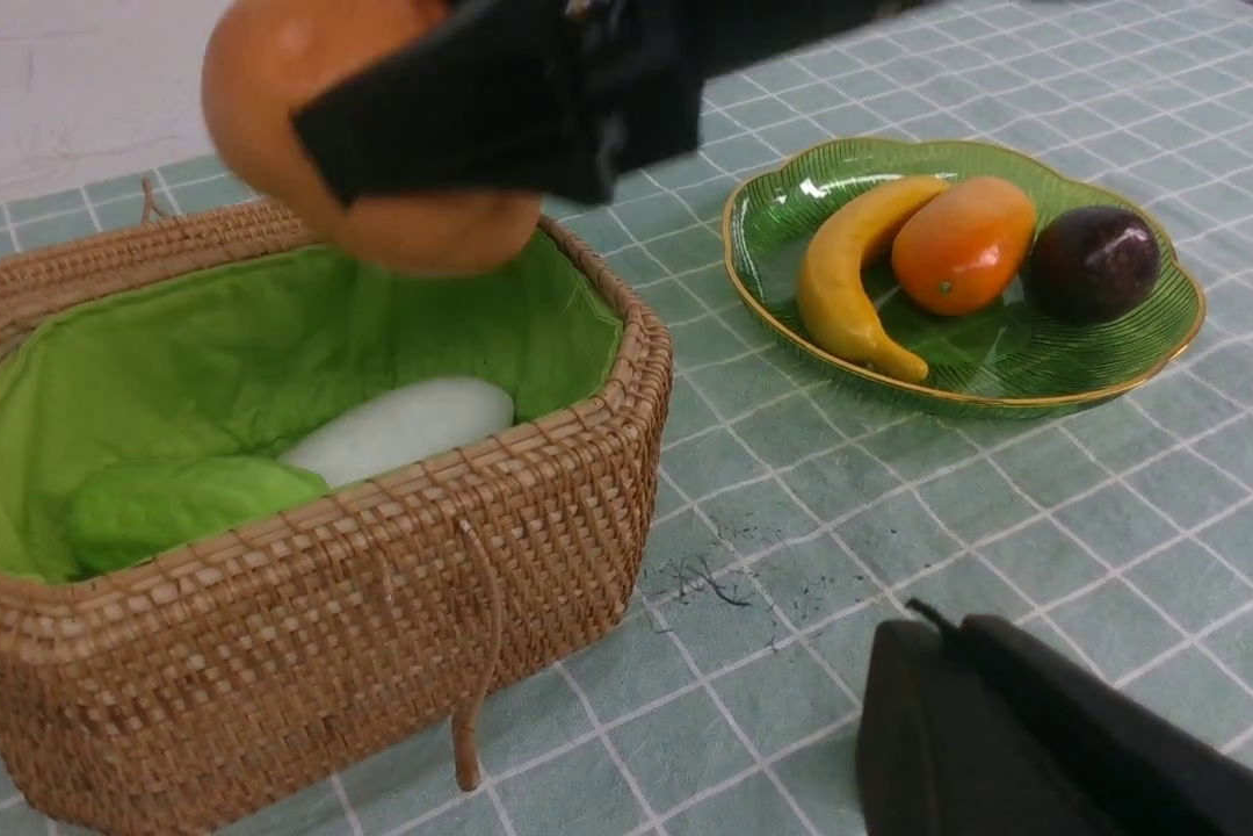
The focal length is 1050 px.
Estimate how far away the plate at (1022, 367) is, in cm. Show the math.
Physical size ≈ 24.1 cm
Edges: (728, 272), (1197, 285)
Size in the image = √((1197 - 728)² + (285 - 272)²) = 469 px
Depth = focal length · physical size / size in the image = 1050 · 24.1 / 469 = 54.0 cm
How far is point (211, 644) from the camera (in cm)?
30.6
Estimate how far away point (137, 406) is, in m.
0.431
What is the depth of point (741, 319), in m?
0.585
